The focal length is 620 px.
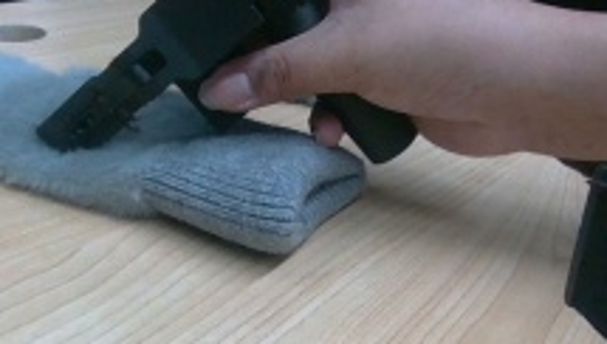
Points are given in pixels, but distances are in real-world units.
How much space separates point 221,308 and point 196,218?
0.039 meters

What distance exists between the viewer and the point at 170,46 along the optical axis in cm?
21.2

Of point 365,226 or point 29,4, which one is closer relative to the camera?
point 365,226

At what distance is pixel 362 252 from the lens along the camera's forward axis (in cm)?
24.4

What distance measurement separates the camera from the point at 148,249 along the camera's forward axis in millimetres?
223

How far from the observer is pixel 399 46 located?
0.708 feet

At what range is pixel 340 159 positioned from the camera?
10.19 inches

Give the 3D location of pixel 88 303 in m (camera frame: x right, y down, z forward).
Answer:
(-0.070, 0.043, 0.191)

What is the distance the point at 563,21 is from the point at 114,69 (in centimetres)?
15.8

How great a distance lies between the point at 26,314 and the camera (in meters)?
0.181

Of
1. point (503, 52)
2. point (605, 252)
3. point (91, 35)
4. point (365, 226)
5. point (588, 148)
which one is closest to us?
point (605, 252)

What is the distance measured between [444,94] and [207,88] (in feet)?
0.278

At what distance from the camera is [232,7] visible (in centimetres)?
21.1

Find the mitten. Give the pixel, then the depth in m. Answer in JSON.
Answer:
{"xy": [224, 187], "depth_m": 0.220}

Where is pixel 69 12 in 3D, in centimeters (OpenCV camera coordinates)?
(-20.2, -13.8, 50.4)

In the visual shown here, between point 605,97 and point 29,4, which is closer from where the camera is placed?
point 605,97

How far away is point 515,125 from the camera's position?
23.4 cm

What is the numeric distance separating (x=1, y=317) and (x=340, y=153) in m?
0.145
